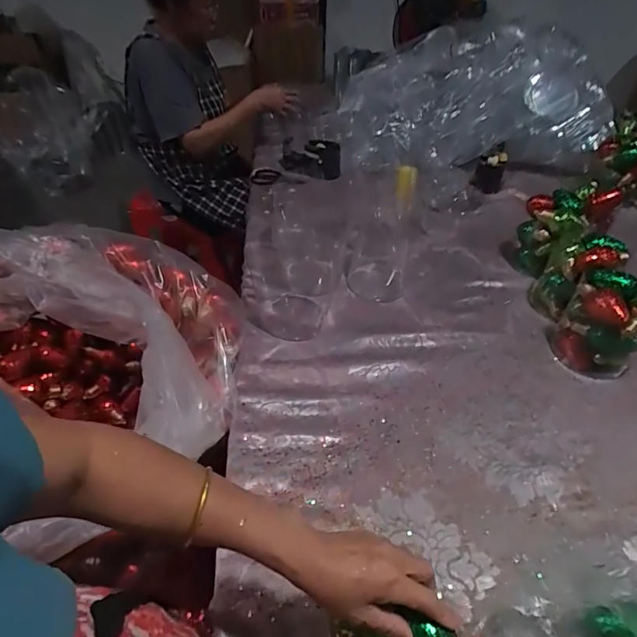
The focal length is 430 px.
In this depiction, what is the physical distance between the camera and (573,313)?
2.423 ft

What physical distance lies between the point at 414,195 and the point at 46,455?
96.1 cm

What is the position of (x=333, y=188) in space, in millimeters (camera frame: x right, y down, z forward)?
(39, -346, 1151)

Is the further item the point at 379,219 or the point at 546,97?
the point at 546,97

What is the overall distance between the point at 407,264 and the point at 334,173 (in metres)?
0.440

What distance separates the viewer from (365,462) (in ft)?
2.045

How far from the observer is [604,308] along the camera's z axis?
2.248 ft

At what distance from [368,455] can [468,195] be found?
80.1cm

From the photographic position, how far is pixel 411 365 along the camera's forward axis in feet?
2.461

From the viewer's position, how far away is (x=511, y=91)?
1240 mm

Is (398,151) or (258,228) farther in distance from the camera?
(398,151)

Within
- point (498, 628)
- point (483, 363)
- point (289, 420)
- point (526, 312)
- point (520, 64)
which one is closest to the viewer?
point (498, 628)

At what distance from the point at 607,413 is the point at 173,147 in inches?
50.52

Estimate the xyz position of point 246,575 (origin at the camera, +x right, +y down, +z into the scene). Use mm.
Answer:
(-85, 301, 504)

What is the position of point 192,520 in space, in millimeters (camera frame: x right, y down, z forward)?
(-100, 160, 341)

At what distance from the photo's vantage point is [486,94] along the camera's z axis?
1.164 m

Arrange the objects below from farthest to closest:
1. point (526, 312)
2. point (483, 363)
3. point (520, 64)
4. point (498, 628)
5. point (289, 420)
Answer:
point (520, 64) → point (526, 312) → point (483, 363) → point (289, 420) → point (498, 628)

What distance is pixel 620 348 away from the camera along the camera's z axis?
2.283ft

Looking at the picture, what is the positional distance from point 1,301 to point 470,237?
38.74 inches

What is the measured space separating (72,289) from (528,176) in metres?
1.201

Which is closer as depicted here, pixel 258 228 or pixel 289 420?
pixel 289 420

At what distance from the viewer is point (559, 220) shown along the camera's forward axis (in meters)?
0.844

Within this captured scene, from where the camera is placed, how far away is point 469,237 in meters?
1.011
